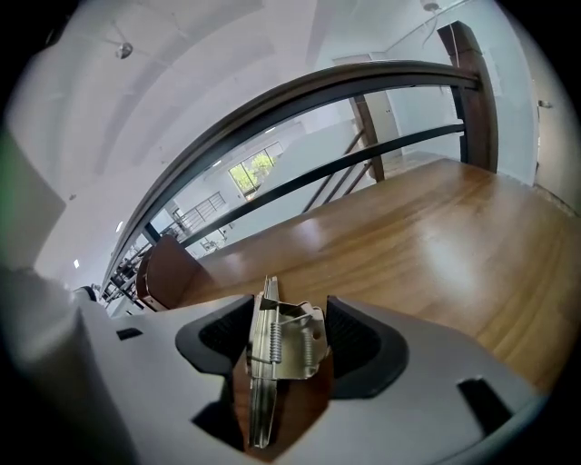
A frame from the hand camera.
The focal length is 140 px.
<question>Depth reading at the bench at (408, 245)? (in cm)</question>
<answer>It's 13 cm away.</answer>
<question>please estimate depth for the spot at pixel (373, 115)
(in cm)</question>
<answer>About 216 cm from the camera.</answer>
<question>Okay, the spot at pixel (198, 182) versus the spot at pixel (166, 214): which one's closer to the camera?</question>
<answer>The closer one is the spot at pixel (166, 214).</answer>
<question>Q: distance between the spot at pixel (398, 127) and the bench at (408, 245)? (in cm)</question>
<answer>It's about 385 cm.</answer>
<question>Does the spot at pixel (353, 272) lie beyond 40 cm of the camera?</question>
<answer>No.</answer>
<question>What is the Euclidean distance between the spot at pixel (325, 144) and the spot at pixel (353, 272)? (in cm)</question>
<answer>Close to 191 cm.</answer>
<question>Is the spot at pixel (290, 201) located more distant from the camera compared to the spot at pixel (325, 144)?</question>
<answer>Yes.</answer>
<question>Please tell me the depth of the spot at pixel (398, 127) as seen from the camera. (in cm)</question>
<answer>That's 219 cm.</answer>
